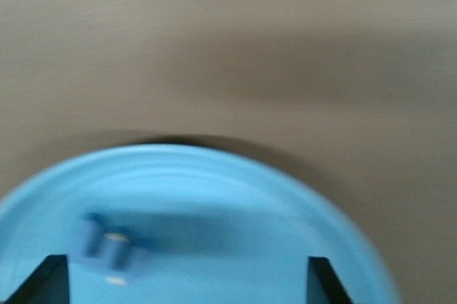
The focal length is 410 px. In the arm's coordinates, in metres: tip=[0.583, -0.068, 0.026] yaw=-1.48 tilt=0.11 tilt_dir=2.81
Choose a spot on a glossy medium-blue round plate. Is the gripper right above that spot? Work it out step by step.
Glossy medium-blue round plate: pixel (190, 242)
Going straight down, the gripper lands at: (194, 245)
Error right in the picture: about -0.002 m
Error up in the picture: about 0.001 m
Picture right, in the arm's axes = (cos(yaw), sin(yaw)) = (cos(-1.48), sin(-1.48)) = (0.091, -0.996)
Picture up, in the arm's axes = (-sin(yaw), cos(yaw)) = (0.996, 0.091)
Move = error right * picture right + error up * picture up = -0.002 * (0.091, -0.996) + 0.001 * (0.996, 0.091) = (0.001, 0.002) m
Target = tip + move = (0.583, -0.068) + (0.001, 0.002) = (0.584, -0.066) m
Length of the move = sqrt(0.001^2 + 0.002^2) = 0.002 m
Lined up (within 0.02 m)? 0.002 < 0.02, so yes
